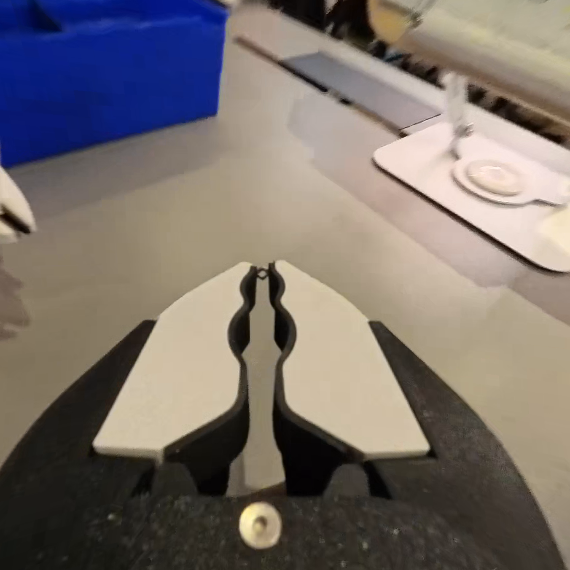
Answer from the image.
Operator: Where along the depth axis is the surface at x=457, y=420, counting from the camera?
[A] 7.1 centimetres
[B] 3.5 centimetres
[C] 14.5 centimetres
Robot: A
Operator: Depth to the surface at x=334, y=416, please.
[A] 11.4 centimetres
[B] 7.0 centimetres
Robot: B
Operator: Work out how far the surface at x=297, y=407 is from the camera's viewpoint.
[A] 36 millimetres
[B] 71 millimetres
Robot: B
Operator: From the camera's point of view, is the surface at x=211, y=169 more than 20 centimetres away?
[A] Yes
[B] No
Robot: A
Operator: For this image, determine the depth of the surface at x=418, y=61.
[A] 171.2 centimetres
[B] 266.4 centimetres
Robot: B
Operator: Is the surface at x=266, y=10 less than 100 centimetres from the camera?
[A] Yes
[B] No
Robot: A
